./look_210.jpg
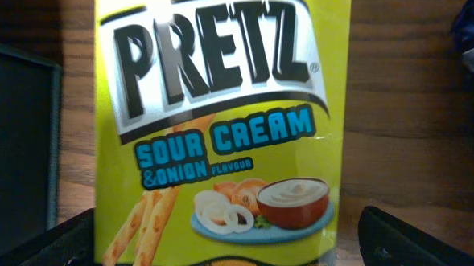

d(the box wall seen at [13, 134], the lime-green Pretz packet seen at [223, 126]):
8.0 cm
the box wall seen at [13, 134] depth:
9.2 cm
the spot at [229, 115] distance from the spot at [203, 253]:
4.1 cm
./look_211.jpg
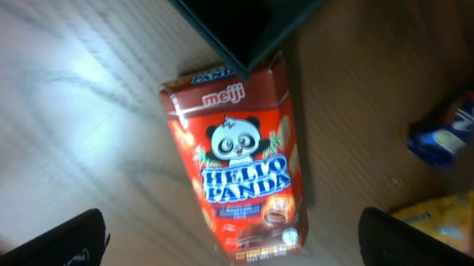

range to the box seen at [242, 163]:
16.1 cm
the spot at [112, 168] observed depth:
20.4 cm
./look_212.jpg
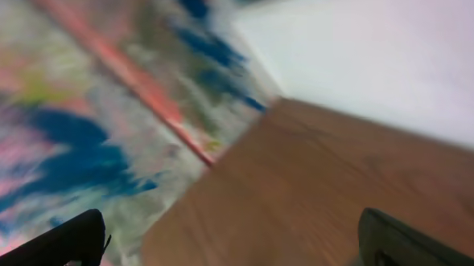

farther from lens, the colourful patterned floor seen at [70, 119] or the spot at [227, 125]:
The spot at [227, 125]
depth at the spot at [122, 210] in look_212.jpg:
99.2 cm
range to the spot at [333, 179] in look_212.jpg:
66.4 cm
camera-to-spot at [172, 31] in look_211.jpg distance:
16.9 cm
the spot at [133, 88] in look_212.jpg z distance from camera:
88.4 cm
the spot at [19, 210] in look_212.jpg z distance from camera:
83.9 cm
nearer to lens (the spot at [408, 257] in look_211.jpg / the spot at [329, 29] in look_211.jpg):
The spot at [408, 257] in look_211.jpg
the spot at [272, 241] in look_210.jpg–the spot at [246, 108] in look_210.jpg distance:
3.9 cm
